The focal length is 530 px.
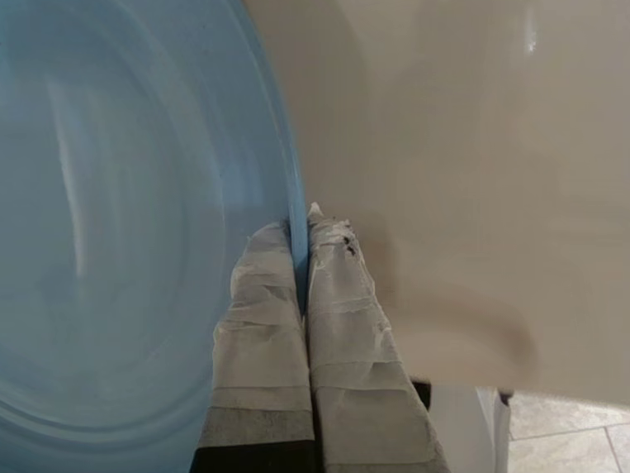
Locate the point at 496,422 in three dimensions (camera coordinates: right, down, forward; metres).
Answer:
(0.317, 0.329, 0.961)

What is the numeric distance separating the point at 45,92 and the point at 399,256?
4.93 inches

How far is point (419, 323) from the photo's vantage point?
16.4 cm

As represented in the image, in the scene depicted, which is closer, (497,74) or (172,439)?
(497,74)

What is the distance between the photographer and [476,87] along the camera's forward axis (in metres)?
0.140

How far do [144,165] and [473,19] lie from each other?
0.337 ft

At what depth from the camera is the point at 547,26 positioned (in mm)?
133

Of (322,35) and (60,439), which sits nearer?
(322,35)

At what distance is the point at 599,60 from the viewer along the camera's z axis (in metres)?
0.133

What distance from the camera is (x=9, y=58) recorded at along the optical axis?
16.5cm

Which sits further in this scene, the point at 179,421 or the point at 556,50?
the point at 179,421

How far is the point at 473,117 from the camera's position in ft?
0.467

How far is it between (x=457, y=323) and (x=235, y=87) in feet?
0.304

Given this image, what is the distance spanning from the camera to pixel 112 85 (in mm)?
161

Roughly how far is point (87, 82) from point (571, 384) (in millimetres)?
172

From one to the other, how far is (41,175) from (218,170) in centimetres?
7.1

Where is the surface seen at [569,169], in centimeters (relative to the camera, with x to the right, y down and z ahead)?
(6.3, -1.6, 14.1)

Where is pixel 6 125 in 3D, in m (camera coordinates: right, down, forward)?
(-0.107, -0.039, 0.175)

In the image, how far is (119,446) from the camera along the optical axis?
0.175 meters

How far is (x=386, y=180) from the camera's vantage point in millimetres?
153

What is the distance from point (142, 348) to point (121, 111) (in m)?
0.082
